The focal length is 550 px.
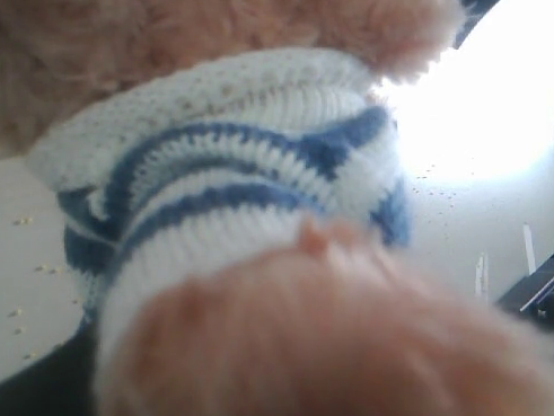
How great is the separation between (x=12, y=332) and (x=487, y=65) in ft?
1.59

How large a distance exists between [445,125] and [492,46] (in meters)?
0.14

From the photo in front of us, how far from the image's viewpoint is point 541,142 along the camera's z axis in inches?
25.19

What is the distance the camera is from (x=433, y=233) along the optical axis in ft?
1.46

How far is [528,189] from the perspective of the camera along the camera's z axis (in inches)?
23.69

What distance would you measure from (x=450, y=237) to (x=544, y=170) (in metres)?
0.25

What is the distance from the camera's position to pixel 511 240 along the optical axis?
0.56 metres

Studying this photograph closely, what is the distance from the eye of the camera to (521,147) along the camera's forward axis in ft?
1.95

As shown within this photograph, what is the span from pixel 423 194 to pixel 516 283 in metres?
0.20

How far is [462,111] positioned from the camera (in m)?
0.49

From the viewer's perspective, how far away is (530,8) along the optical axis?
0.64 m

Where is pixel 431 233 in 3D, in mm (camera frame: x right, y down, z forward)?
(120, 20, 441)

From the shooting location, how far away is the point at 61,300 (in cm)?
21.8

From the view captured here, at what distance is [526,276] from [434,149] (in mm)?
216

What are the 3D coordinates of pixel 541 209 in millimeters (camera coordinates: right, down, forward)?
(289, 0, 628)

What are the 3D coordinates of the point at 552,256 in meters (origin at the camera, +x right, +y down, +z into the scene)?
(0.311, 0.054, 0.653)

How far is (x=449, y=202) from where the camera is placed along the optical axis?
0.47 meters
